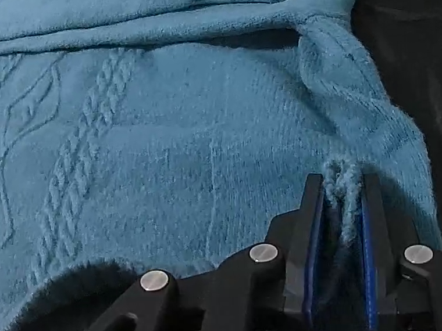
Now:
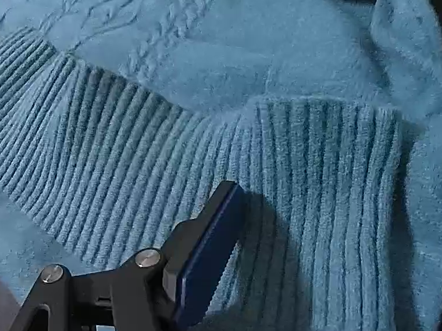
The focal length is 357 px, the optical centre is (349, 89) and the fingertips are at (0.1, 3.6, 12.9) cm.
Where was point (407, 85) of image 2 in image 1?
[355, 126]
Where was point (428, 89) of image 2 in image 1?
[379, 127]
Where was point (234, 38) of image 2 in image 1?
[164, 115]
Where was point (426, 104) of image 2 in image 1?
[382, 141]
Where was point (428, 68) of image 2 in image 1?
[375, 107]
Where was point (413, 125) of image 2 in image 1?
[377, 166]
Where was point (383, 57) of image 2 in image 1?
[321, 103]
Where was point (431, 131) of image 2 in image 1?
[397, 167]
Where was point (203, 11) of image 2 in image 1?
[124, 91]
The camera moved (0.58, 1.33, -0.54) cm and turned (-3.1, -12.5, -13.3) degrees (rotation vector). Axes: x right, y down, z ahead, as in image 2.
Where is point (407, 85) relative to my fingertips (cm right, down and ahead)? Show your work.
Same point in image 1: (355, 126)
Lens distortion: small
With the camera's turn undone = (355, 126) rotated by (3.1, 12.5, 13.3) degrees = (427, 117)
Shift in y = 117 − 85 = 32 px
Pixels from centre = 117 − 89 = 28 px
Depth = (focal length × move down − pixels from centre × move ahead) / shift = (357 × 1.33 − 28 × (-0.54)) / 32 = (474.81 − (-15.12)) / 32 = 489.93 / 32 = 15.3 cm
Right of the camera = (x − centre x) × depth / focal length = (407 − 349) × 15.3 / 357 = 2.5 cm
Down from the camera = (y − centre y) × depth / focal length = (85 − 89) × 15.3 / 357 = -0.2 cm
From the fingertips = (right, down, depth) − fingertips = (2.5, -0.2, 15.3) − (0.1, 3.6, 12.9) = (2.4, -3.8, 2.4) cm
Between the fingers? no
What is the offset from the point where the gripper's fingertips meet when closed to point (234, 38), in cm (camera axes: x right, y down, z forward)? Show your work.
Same point in image 1: (164, 115)
Lens distortion: large, but it mostly cancels out here
With the camera's turn undone = (164, 115) rotated by (3.1, 12.5, 13.3) degrees = (255, 63)
Shift in y = 63 − 38 = 25 px
Pixels from centre = 63 − 89 = -26 px
Depth = (focal length × move down − pixels from centre × move ahead) / shift = (357 × 1.33 − (-26) × (-0.54)) / 25 = (474.81 − 14.04) / 25 = 460.77 / 25 = 18.4 cm
Right of the camera ≈ -6.2 cm
Down from the camera ≈ -2.7 cm
From the fingertips = (right, down, depth) − fingertips = (-6.2, -2.7, 18.4) − (0.1, 3.6, 12.9) = (-6.3, -6.3, 5.5) cm
Between the fingers? no
